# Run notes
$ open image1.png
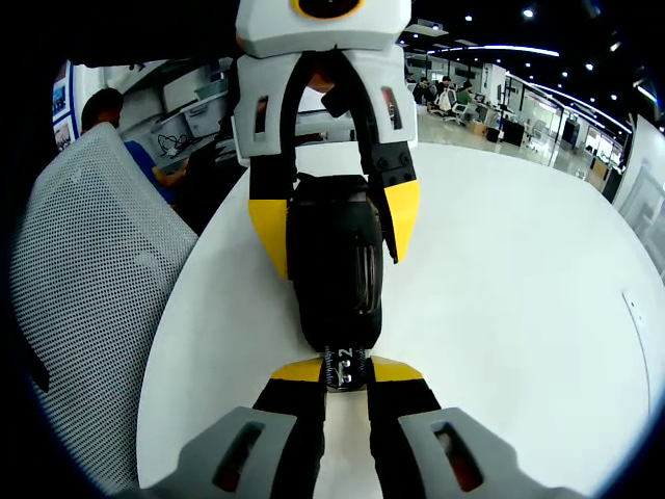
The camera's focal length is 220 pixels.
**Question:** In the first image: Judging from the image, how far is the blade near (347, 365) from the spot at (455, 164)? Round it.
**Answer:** 37 cm

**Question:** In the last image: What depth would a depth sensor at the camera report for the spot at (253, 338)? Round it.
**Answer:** 14 cm

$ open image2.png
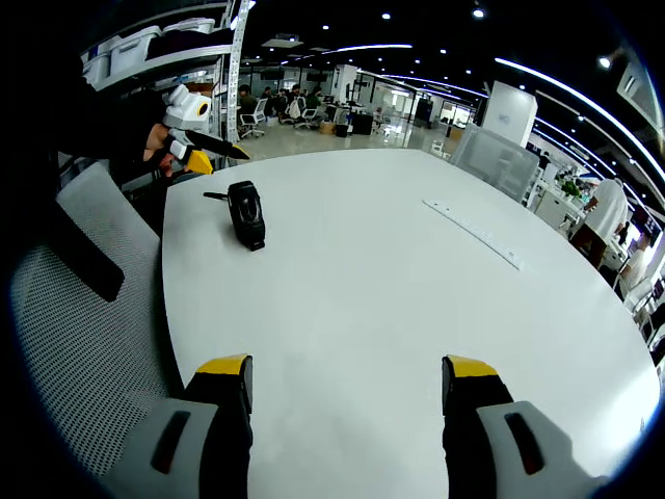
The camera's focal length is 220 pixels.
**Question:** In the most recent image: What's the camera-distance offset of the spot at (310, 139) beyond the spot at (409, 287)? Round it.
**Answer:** 322 cm

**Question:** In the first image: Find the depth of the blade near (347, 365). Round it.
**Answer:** 11 cm

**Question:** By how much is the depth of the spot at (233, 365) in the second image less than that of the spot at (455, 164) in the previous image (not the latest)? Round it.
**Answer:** 25 cm

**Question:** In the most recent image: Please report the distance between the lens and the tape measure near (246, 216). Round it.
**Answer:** 31 cm

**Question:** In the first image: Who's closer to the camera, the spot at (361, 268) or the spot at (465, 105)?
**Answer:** The spot at (361, 268)

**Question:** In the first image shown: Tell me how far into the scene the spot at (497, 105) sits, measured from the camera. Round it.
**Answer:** 286 cm

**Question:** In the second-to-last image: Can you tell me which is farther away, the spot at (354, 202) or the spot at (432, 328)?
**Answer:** The spot at (432, 328)

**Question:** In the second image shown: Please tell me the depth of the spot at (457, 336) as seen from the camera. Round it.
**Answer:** 25 cm

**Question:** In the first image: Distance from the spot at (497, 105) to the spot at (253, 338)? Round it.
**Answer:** 530 cm

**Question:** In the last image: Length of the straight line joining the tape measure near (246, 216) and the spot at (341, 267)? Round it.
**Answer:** 16 cm

